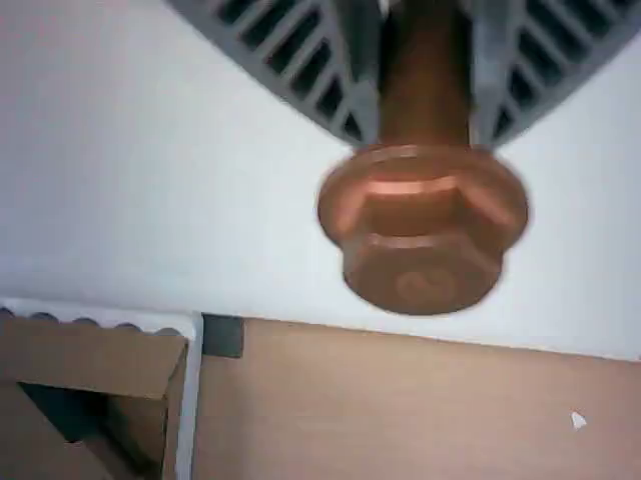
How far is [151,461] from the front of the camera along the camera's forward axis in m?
0.312

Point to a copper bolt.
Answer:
(420, 230)

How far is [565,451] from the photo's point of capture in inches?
12.07
